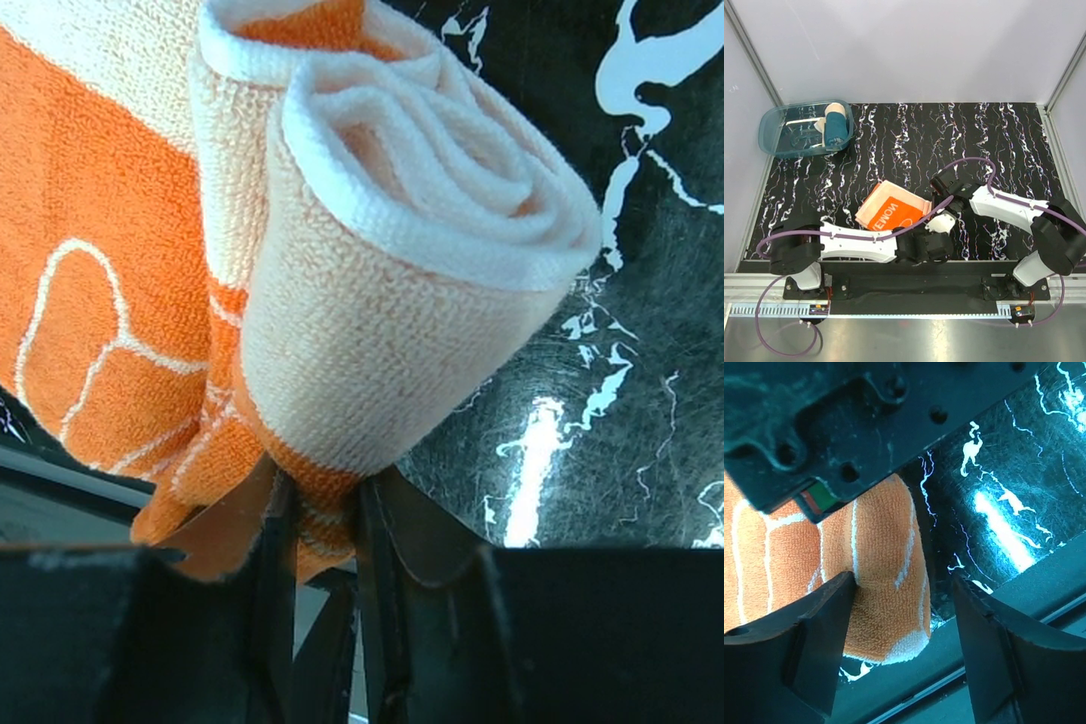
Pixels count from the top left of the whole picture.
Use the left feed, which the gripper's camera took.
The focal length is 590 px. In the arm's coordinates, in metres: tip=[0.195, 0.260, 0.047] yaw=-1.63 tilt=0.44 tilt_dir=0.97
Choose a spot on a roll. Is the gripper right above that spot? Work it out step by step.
Roll: pixel (418, 302)
Where the gripper would land: (376, 359)
Gap right in the image ≈ 0.026 m
Gap up in the image ≈ 0.061 m
Image right, in the arm's axes = (cos(yaw), sin(yaw)) = (cos(-1.63), sin(-1.63)) = (-0.059, -0.998)
Image up, in the arm's axes = (-sin(yaw), cos(yaw)) = (0.998, -0.059)
Move = gap right × image right + gap up × image up = 0.026 × (-0.059, -0.998) + 0.061 × (0.998, -0.059) = (0.059, -0.030) m
Goal = tip + move = (0.195, 0.260) + (0.059, -0.030) = (0.254, 0.230) m
Distance to move = √(0.059² + (-0.030)²) = 0.066 m
Lined up (within 0.02 m)? 0.066 ≥ 0.02, so no
